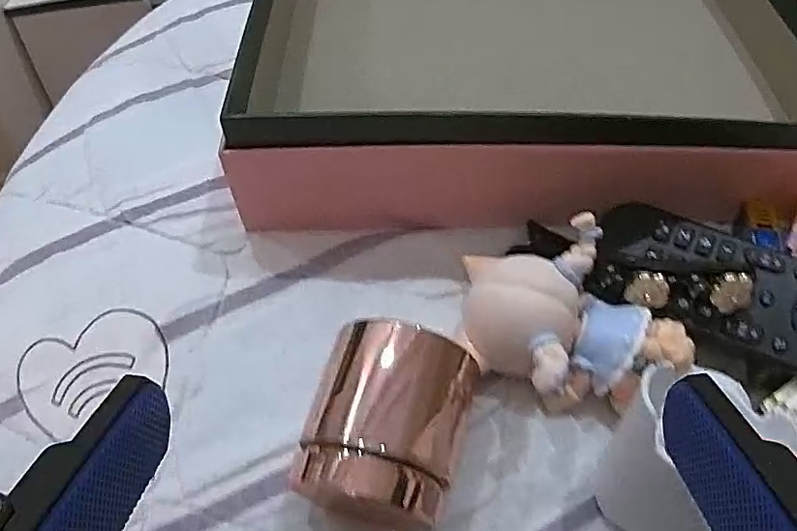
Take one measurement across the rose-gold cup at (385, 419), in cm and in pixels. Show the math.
True span ≈ 4.2 cm
Edge pixels: (315, 399), (460, 442)
Span in the image = √((460 - 315)² + (442 - 399)²) = 151 px
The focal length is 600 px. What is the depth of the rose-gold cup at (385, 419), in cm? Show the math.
Distance = focal length · true span / span in the image = 600 · 4.2 / 151 = 16.7 cm
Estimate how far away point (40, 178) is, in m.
0.245
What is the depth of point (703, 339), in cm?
19.3
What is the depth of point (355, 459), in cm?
14.5
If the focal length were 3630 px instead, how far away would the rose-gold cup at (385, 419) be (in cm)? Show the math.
Distance = focal length · true span / span in the image = 3630 · 4.2 / 151 = 101.0 cm
